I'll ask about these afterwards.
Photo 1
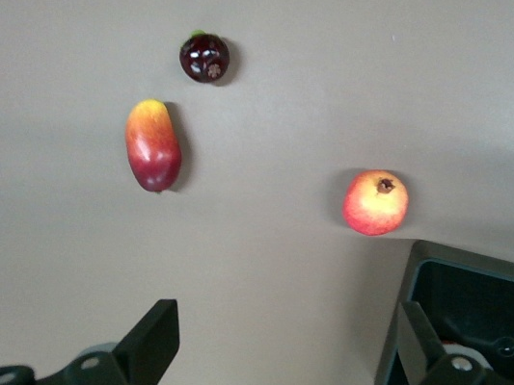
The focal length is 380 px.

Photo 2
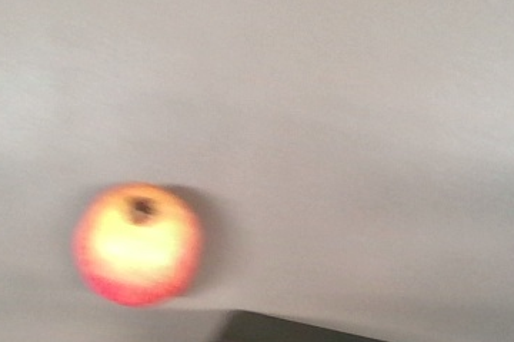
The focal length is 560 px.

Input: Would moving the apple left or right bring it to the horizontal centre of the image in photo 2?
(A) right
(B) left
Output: A
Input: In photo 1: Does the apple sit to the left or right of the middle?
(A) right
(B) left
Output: A
